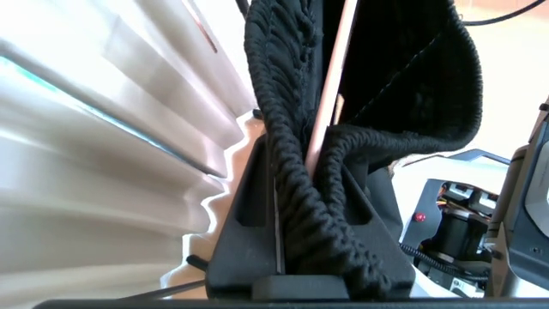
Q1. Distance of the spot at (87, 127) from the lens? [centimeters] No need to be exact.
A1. 62 cm, roughly.

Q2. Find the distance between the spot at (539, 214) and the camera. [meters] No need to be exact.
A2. Roughly 0.32 m from the viewpoint.

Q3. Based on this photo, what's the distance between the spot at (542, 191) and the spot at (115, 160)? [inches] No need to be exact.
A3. It's about 34 in.

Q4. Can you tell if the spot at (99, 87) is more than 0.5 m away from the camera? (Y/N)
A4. Y

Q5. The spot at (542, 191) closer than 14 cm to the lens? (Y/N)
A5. N

